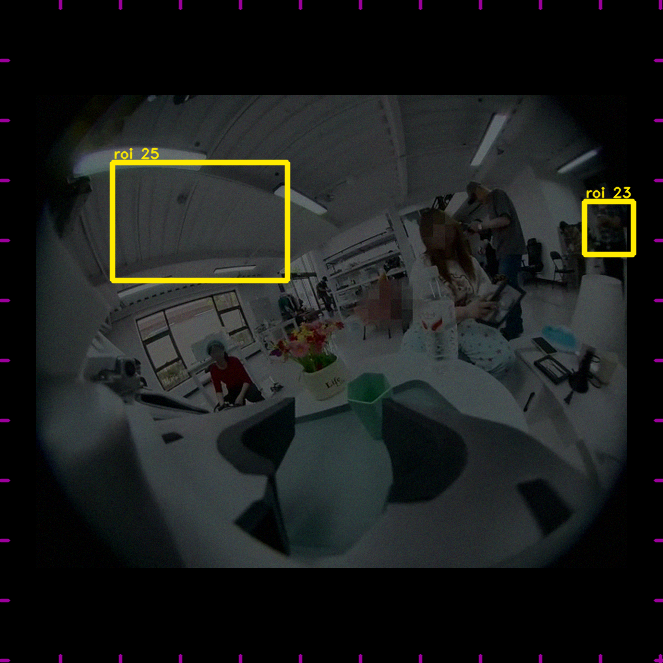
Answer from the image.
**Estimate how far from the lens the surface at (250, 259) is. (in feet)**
10.9

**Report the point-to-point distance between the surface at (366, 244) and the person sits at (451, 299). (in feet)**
10.7

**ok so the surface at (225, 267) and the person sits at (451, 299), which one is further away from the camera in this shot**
surface at (225, 267)

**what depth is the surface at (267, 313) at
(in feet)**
15.5

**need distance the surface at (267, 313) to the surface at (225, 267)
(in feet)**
7.4

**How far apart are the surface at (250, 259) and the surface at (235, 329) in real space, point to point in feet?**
8.0

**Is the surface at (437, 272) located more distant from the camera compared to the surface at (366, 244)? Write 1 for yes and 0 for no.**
0

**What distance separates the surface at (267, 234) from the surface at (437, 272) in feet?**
11.9

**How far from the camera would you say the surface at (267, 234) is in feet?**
8.7

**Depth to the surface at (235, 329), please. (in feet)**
14.0

